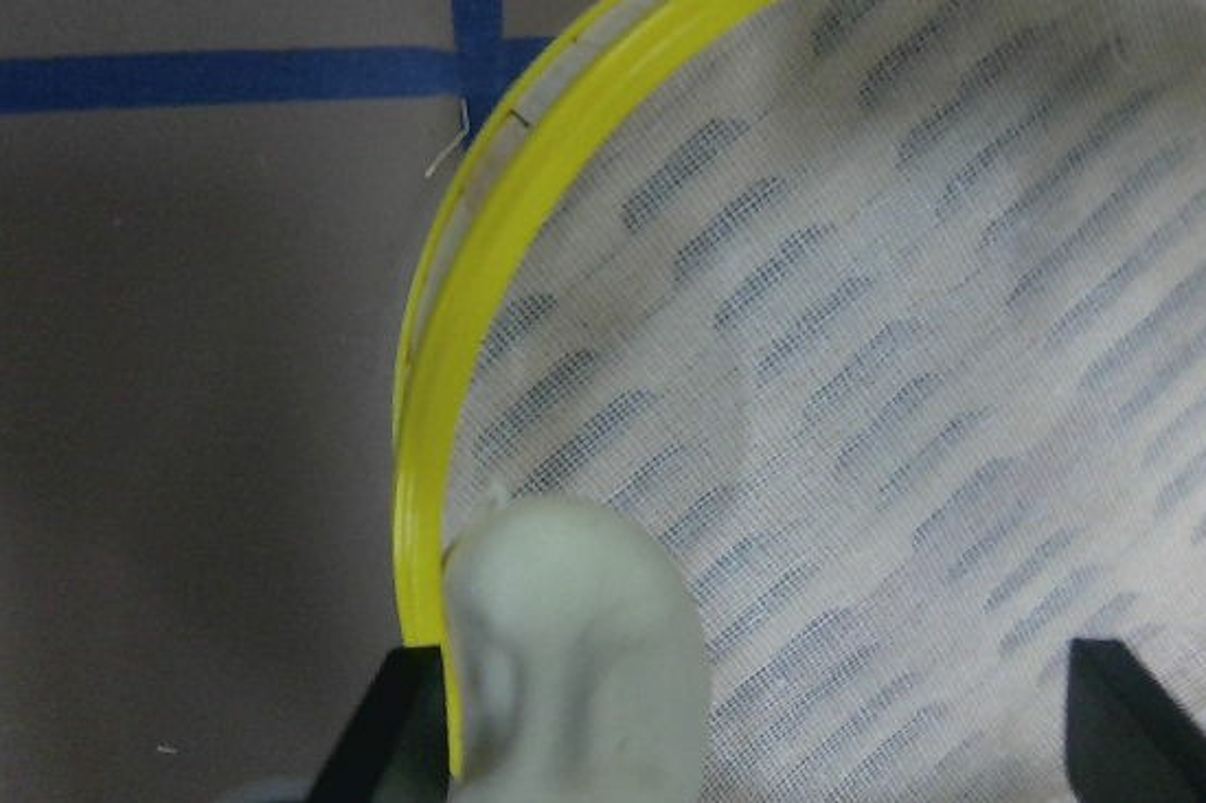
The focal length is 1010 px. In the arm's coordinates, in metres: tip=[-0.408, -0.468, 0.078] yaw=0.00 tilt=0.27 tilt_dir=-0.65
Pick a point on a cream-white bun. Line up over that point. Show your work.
Cream-white bun: pixel (579, 672)
Where the gripper would land: (671, 505)
Gap right in the image ≈ -0.025 m
Gap up in the image ≈ -0.008 m
Image right, in the arm's axes = (cos(yaw), sin(yaw)) = (cos(0.00), sin(0.00)) = (1.000, 0.000)
Image up, in the arm's axes = (-sin(yaw), cos(yaw)) = (0.000, 1.000)
Move = gap right · image right + gap up · image up = -0.025 · (1.000, 0.000) + (-0.008) · (0.000, 1.000) = (-0.025, -0.008) m
Target = tip + move = (-0.408, -0.468) + (-0.025, -0.008) = (-0.433, -0.476) m
Distance to move = √((-0.025)² + (-0.008)²) = 0.026 m
Lined up to begin with (within 0.02 m)? 0.026 ≥ 0.02, so no
